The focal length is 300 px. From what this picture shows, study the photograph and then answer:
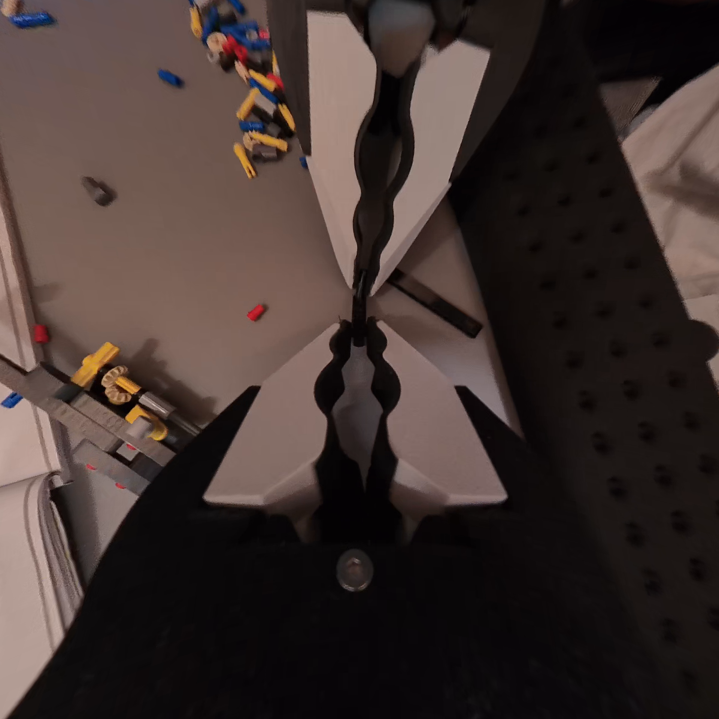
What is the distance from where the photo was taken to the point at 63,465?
0.16m

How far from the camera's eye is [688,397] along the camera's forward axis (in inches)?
6.00

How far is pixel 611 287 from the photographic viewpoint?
160mm

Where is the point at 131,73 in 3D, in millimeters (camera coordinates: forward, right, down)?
(196, -148, -186)

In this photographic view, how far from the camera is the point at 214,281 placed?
179mm

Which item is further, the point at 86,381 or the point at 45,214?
the point at 45,214

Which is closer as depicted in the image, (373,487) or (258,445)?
(258,445)

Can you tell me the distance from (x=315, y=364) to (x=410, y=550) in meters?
0.07

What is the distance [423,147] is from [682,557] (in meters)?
0.22

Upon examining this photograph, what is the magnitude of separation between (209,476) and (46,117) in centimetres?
27.1

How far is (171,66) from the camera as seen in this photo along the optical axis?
19.7cm

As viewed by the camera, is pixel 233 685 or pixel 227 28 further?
pixel 227 28

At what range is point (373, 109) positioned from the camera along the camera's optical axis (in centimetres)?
11.5

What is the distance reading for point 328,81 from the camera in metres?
0.11

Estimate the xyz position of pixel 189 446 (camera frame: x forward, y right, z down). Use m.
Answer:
(0.076, -0.043, 0.022)

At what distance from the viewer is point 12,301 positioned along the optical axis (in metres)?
0.17

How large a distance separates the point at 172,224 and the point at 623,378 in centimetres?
26.5
